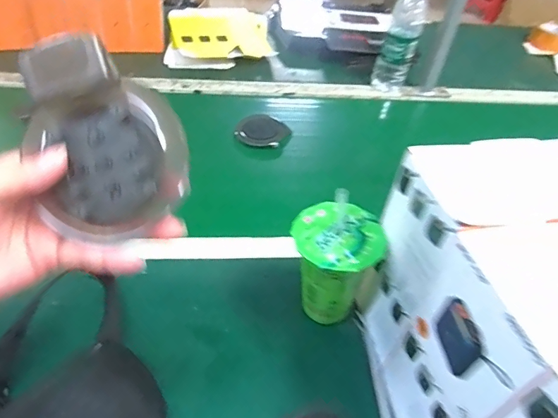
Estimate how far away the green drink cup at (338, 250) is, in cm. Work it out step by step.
Edges: (338, 190), (338, 323)
Physical span ≈ 14.1 cm
Span in pixels = 323 - 190 = 133 px
Focal length ≈ 420 px
Depth = focal length · physical span / span in pixels = 420 · 14.1 / 133 = 44.5 cm
